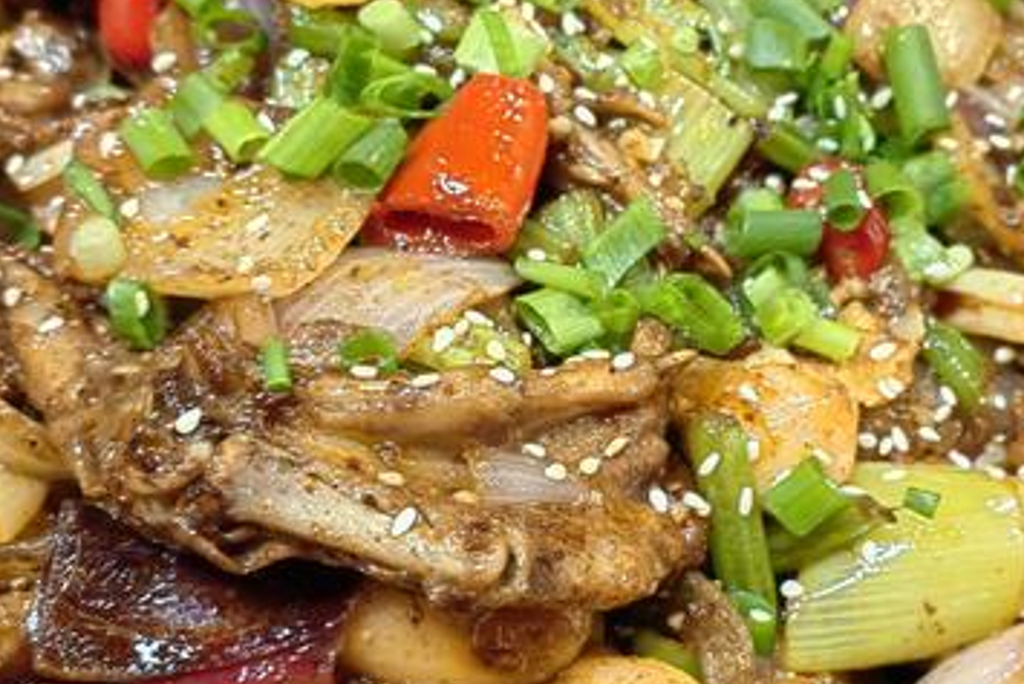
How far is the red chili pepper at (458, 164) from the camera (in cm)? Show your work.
Endpoints: (379, 195), (536, 194)
True size ~ 2.0 cm
Size in pixels = sqrt((536 - 379)**2 + (195 - 194)**2) = 157 px
Focal length ~ 1690 px
Depth = focal length * true size / size in pixels = 1690 * 2.0 / 157 = 21.5 cm
